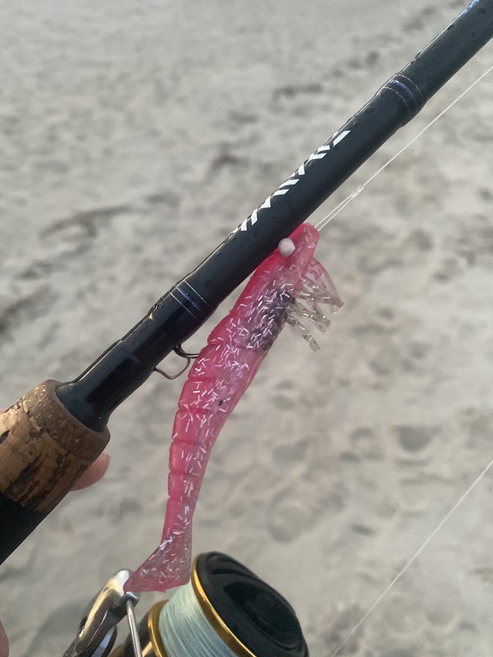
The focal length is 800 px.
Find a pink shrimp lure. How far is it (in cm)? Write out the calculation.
Pixel: (227, 386)
Edge pixels: (135, 589), (309, 226)
Apparent size = √((309 − 135)² + (589 − 226)²) = 403 px
True size ≈ 10.0 cm
Depth = focal length × true size / apparent size = 800 × 10.0 / 403 = 19.9 cm
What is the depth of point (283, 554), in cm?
22.7
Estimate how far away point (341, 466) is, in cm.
23.8
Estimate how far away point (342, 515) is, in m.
0.232
